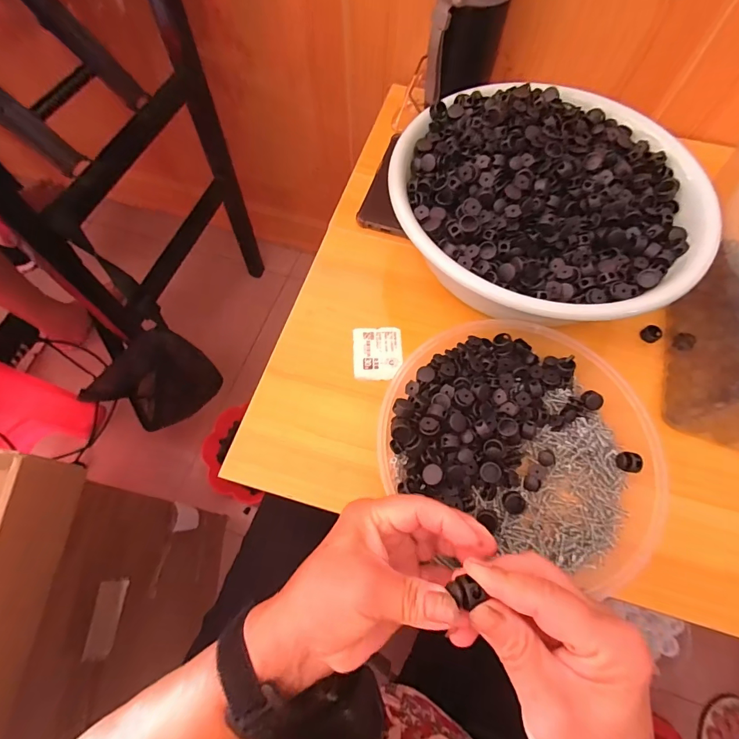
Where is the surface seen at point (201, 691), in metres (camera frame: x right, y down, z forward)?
(-0.092, 0.176, 0.231)

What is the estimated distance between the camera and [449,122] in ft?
1.372

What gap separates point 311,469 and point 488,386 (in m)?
0.172

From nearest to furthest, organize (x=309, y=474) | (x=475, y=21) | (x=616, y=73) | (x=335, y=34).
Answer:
(x=309, y=474)
(x=475, y=21)
(x=616, y=73)
(x=335, y=34)

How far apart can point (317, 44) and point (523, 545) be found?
2.444 ft

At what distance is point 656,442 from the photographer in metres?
0.331

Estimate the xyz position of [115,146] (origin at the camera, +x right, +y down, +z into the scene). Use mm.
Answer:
(-343, -301, 541)

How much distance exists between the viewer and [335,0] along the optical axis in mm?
557

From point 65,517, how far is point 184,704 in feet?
0.675

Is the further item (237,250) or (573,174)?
(237,250)

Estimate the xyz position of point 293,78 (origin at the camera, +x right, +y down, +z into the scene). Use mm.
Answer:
(-132, -507, 688)

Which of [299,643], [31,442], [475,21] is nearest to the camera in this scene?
[299,643]

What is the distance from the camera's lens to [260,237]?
3.390 feet

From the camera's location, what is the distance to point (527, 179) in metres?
0.362

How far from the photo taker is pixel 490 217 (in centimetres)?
36.5

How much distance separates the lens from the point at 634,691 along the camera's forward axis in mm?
184

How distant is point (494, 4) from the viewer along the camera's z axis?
1.443 feet

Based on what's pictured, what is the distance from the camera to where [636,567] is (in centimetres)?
29.8

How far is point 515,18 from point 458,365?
1.619 ft

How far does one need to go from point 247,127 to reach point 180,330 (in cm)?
49.3

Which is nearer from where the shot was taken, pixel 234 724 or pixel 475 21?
pixel 234 724

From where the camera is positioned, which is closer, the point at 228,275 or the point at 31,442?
the point at 31,442

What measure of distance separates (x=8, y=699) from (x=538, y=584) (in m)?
0.380
